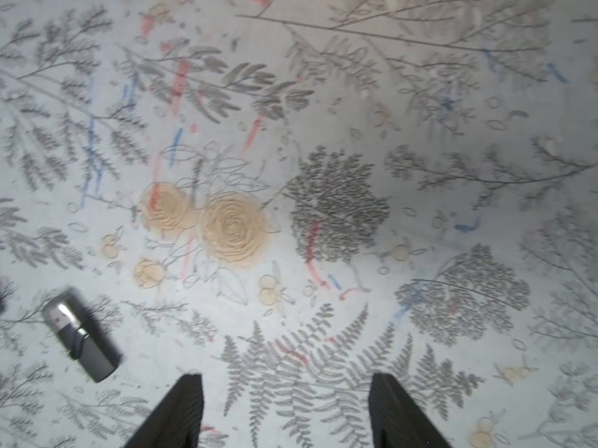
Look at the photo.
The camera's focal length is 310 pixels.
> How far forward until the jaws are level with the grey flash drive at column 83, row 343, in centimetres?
Around 7.1 cm
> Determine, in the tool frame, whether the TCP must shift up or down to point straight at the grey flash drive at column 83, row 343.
Down
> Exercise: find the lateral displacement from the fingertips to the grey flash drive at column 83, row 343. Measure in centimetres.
Left 12.2 cm
